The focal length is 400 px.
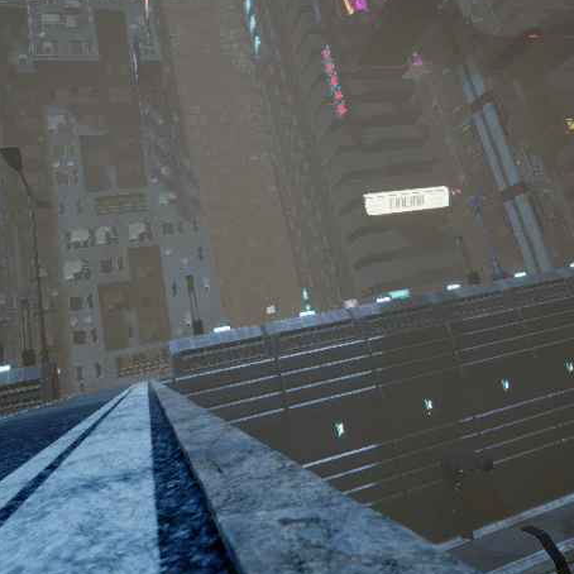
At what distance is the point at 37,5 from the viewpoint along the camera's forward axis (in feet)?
114

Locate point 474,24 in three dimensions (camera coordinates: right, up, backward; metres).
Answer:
(19.32, 27.51, -43.53)

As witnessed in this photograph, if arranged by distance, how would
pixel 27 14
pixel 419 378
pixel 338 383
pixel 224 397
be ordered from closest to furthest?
pixel 224 397, pixel 338 383, pixel 419 378, pixel 27 14

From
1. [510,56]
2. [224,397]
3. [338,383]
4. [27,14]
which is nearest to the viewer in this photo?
[224,397]

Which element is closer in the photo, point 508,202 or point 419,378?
point 419,378

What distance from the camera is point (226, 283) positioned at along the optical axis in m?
62.8

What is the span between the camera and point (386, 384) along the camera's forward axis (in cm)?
2595

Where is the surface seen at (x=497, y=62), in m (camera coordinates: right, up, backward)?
(19.93, 21.68, -40.50)

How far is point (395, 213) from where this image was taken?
42.8 meters

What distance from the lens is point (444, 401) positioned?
27282 mm

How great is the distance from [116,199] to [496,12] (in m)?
56.2

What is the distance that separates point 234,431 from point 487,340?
30480mm

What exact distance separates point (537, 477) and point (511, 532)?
4.90m

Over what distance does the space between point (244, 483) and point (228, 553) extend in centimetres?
31

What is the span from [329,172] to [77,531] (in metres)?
47.0

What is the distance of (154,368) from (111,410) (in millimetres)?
32777

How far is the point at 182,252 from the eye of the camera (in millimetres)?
37744

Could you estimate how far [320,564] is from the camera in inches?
25.4

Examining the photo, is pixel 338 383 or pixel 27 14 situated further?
pixel 27 14

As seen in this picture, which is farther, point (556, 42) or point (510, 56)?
point (556, 42)

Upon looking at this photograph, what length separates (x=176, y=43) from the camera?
70150mm

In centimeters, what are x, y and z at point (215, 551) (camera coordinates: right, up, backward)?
(-15, -53, -83)

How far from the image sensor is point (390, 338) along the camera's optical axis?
26.7 m
